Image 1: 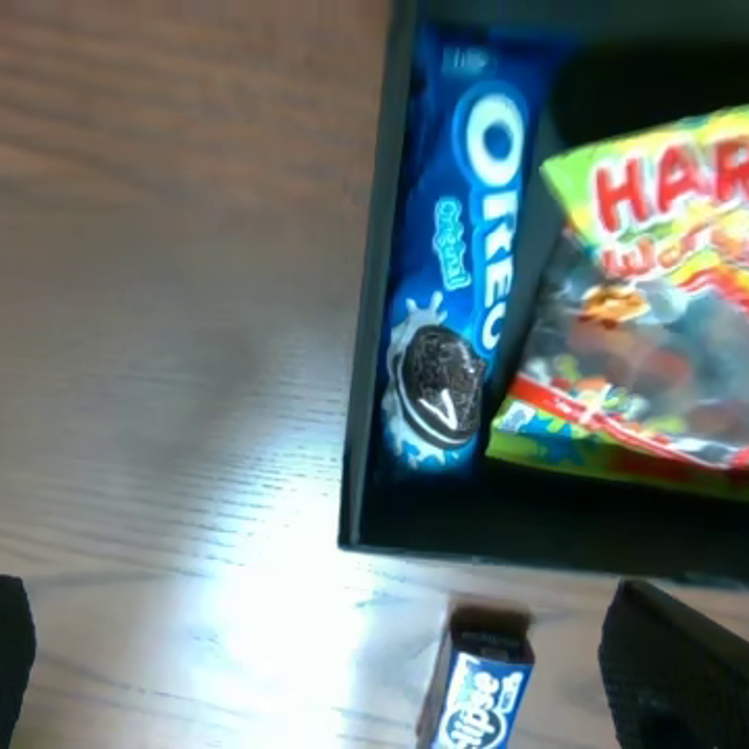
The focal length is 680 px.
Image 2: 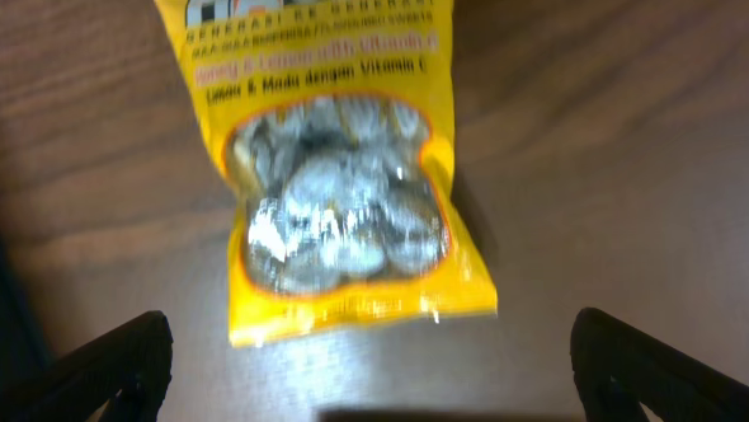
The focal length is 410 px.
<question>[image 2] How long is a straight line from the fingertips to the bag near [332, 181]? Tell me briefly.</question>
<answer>Distance is 0.066 m.</answer>
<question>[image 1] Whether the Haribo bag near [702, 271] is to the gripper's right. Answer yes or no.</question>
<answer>yes</answer>
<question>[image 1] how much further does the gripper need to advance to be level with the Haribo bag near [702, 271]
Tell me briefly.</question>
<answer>0.160 m more.</answer>
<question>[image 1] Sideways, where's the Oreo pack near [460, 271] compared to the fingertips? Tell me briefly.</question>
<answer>0.054 m right, approximately.</answer>
